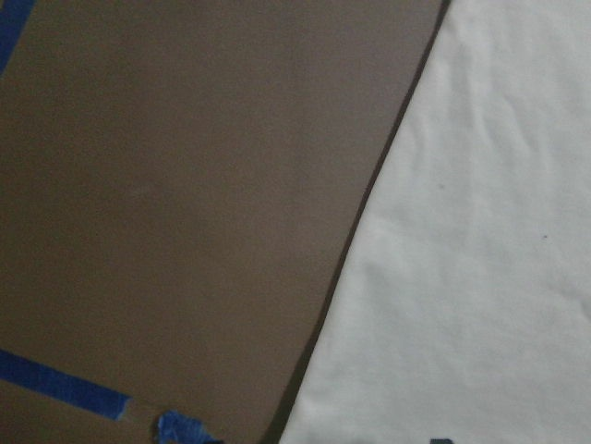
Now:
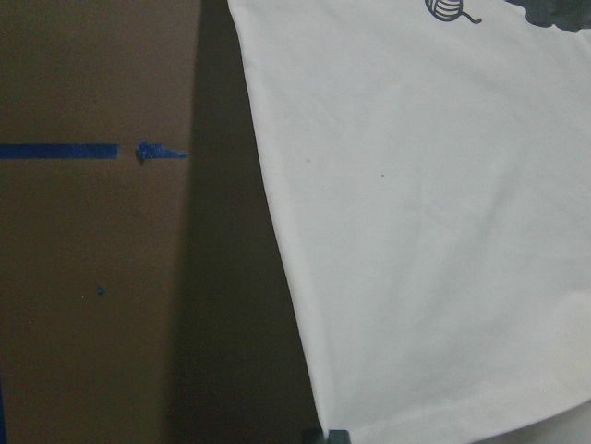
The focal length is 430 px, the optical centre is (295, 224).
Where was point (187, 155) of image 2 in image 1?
out of view
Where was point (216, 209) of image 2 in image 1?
out of view
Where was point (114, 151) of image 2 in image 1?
[117, 406]
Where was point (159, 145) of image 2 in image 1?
[197, 424]
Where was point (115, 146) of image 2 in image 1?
[124, 399]
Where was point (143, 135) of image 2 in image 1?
[179, 397]
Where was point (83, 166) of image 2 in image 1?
[53, 415]
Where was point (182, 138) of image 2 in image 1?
[241, 425]
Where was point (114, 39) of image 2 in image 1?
[203, 228]
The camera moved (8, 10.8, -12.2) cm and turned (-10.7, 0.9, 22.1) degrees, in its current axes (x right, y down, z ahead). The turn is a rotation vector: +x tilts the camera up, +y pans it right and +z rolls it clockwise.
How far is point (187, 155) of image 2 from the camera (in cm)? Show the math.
Match in image 1: out of view, so can't triangulate
Estimated depth ≈ 29.9 cm
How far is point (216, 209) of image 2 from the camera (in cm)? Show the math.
Match in image 1: out of view, so can't triangulate
Estimated depth ≈ 30.5 cm
